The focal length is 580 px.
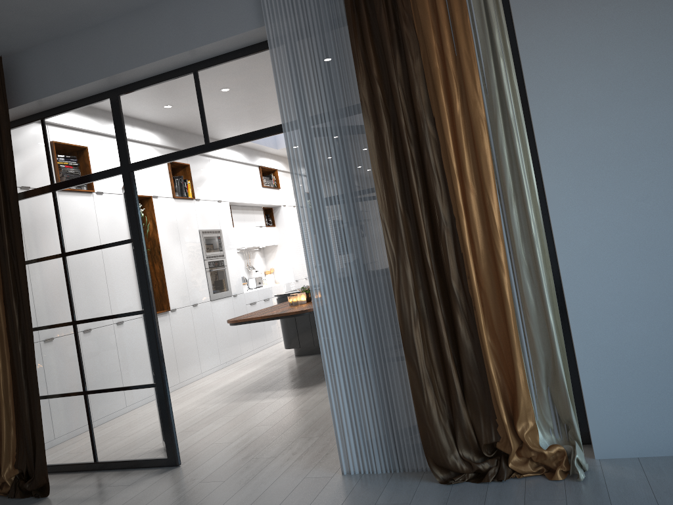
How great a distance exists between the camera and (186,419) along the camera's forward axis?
5.44 m

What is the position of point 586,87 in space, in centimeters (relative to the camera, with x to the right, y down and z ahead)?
(127, -76, 296)

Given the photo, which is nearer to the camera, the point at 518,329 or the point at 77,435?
the point at 518,329

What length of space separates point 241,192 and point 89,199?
5.29 meters

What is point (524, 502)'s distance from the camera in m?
2.65

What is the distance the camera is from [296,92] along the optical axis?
3431 mm

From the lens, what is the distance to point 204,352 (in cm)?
775

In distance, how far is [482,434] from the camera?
300cm

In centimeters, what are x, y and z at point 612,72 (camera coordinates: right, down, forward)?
(138, -82, 292)

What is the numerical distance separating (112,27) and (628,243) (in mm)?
3433

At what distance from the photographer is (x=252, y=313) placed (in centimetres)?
655

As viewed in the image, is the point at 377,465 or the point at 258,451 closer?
the point at 377,465

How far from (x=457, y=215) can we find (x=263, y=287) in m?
7.75

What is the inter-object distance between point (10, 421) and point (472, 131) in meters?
3.69

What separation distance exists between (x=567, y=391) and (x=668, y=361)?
20.3 inches

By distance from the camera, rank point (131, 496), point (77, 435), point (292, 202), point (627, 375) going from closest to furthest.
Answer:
point (627, 375), point (131, 496), point (77, 435), point (292, 202)

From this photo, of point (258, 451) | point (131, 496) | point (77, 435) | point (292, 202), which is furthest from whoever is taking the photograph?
point (292, 202)

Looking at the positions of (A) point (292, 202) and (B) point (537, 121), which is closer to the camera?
(B) point (537, 121)

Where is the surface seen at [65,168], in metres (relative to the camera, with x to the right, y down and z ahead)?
(-2.02, -0.51, 4.33)

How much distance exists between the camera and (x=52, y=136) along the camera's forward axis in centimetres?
436

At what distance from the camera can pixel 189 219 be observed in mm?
7974

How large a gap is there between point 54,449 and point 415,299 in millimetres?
3162

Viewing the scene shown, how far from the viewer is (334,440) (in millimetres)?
4031
